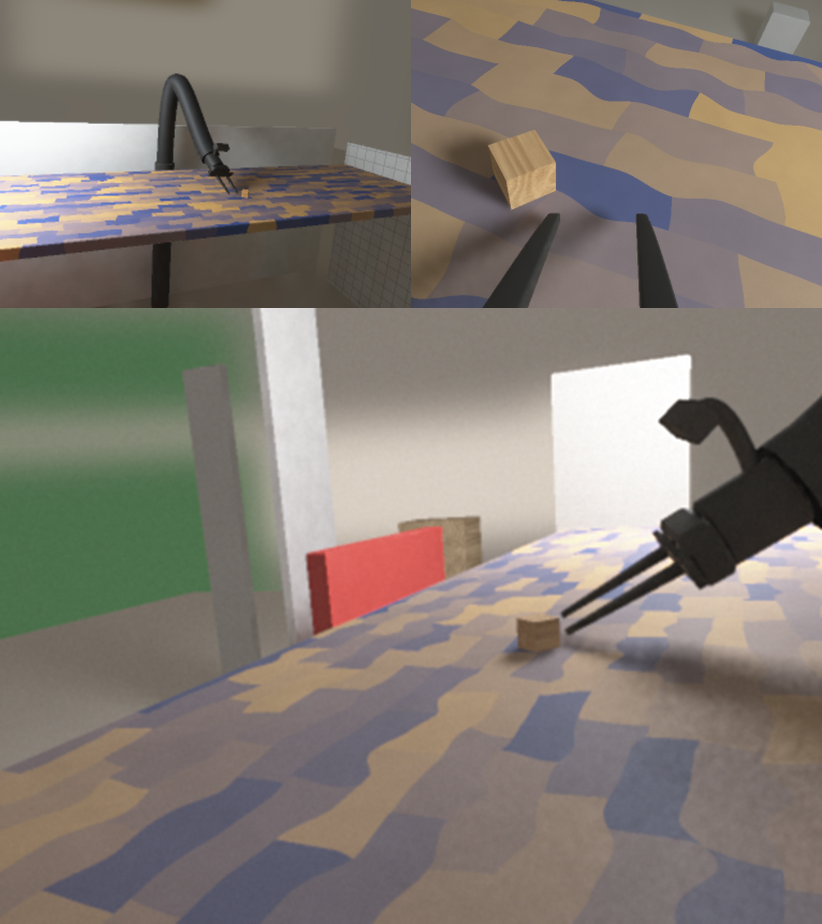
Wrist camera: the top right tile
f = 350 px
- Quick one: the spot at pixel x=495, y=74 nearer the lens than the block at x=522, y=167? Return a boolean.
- False
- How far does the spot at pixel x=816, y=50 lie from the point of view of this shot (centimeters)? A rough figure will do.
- 180 cm or so.
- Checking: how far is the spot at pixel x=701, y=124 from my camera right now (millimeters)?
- About 220 mm from the camera.
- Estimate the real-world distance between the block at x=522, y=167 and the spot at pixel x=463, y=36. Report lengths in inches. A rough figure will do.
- Somewhere around 6 in.
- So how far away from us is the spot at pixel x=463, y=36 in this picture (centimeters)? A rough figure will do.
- It's roughly 25 cm from the lens.
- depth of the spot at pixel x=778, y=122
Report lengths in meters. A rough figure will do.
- 0.23 m, roughly.
